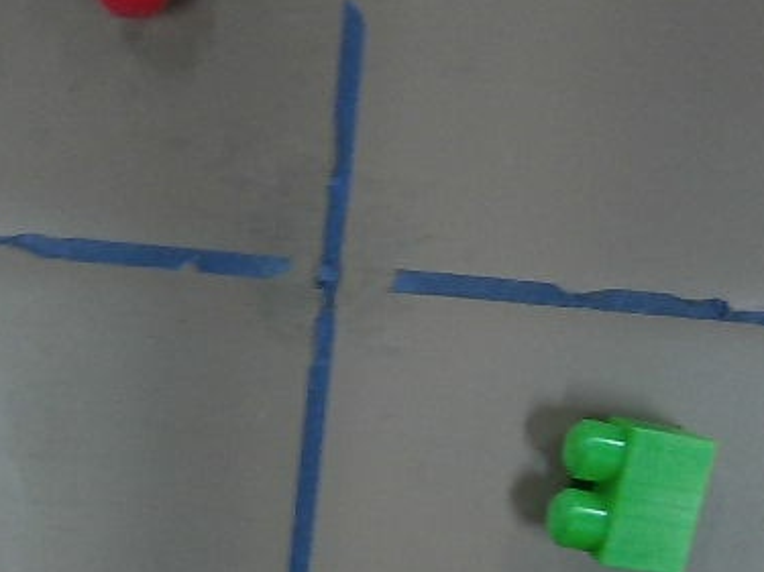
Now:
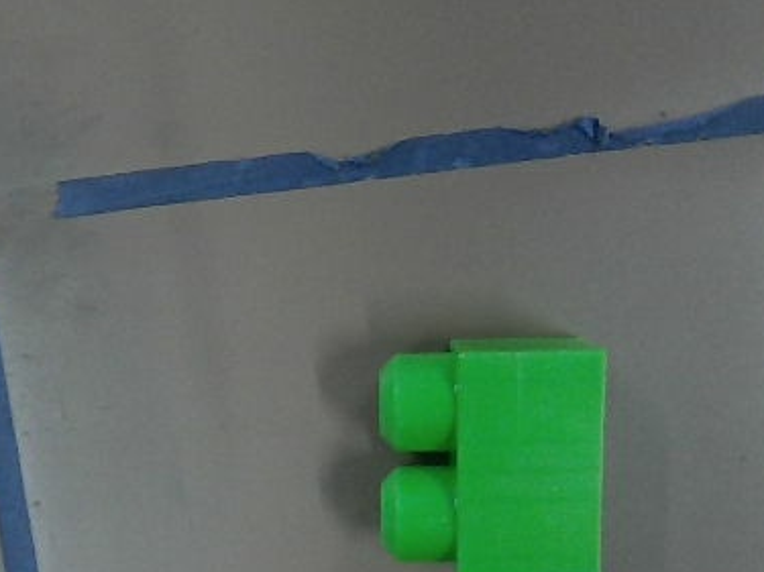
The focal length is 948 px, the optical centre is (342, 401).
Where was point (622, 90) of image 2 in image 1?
[742, 288]
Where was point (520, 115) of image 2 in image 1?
[682, 289]
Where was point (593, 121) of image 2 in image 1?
[723, 302]
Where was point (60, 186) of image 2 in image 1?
[397, 272]
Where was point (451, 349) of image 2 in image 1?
[614, 421]
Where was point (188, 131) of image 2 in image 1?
[485, 255]
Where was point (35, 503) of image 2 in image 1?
[326, 467]
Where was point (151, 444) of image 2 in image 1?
[411, 443]
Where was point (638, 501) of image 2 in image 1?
[697, 535]
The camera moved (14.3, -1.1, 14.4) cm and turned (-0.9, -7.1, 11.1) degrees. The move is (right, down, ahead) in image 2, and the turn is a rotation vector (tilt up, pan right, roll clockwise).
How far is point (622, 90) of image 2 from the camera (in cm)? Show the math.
Match in image 1: (742, 288)
Lens distortion: small
With the camera's turn undone = (742, 288) rotated by (0.9, 7.1, -11.1) degrees = (856, 174)
Parallax in x = 856 − 622 = 234 px
Pixels from centre = 856 − 342 = 514 px
Depth = (focal length × move right − pixels from centre × move ahead) / parallax = (948 × 14.3 − 514 × 14.4) / 234 = (13556.4 − 7401.6) / 234 = 6154.8 / 234 = 26.3 cm
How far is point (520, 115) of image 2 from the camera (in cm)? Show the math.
Match in image 1: (682, 289)
Lens distortion: small
With the camera's turn undone = (682, 289) rotated by (0.9, 7.1, -11.1) degrees = (790, 189)
Parallax in x = 790 − 520 = 270 px
Pixels from centre = 790 − 342 = 448 px
Depth = (focal length × move right − pixels from centre × move ahead) / parallax = (948 × 14.3 − 448 × 14.4) / 270 = (13556.4 − 6451.2) / 270 = 7105.2 / 270 = 26.3 cm
